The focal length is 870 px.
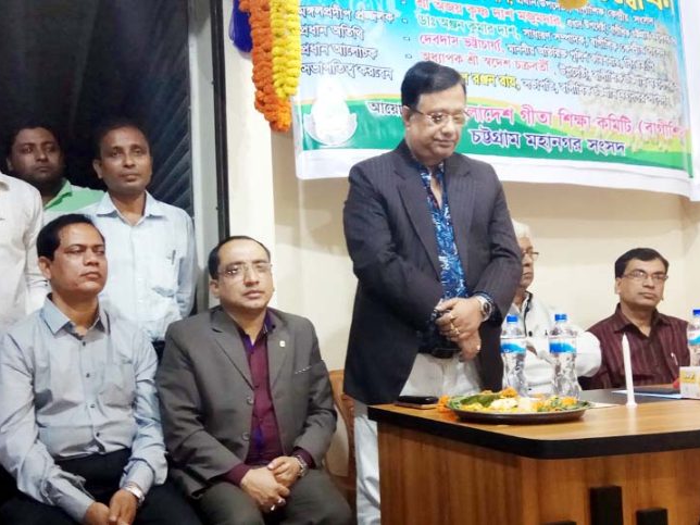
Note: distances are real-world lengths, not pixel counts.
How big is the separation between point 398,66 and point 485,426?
217 cm

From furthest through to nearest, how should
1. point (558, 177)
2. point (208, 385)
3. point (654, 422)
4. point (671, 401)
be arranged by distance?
1. point (558, 177)
2. point (208, 385)
3. point (671, 401)
4. point (654, 422)

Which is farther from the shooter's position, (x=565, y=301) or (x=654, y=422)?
(x=565, y=301)

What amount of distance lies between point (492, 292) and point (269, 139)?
1340 mm

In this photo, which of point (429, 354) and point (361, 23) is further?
point (361, 23)

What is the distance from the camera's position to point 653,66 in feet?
14.1

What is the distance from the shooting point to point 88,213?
10.0ft

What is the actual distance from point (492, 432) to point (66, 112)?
204cm

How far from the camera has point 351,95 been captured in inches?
137

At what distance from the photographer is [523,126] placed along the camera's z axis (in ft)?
12.9

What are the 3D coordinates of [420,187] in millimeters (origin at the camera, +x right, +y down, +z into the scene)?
(202, -217, 2522)

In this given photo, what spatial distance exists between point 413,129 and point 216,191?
3.40 feet

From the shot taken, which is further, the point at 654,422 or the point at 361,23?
the point at 361,23

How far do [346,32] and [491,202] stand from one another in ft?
4.01

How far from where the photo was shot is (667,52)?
4337 mm

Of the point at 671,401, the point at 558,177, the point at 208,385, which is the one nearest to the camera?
the point at 671,401

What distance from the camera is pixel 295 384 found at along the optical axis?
110 inches

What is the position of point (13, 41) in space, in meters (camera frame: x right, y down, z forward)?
(-1.16, -0.76, 2.98)

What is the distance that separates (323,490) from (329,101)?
5.12ft

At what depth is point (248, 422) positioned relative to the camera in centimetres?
266

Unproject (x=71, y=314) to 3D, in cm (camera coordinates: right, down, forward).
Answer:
(-87, 16, 268)

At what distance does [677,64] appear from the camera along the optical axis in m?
4.37

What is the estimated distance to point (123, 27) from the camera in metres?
3.19
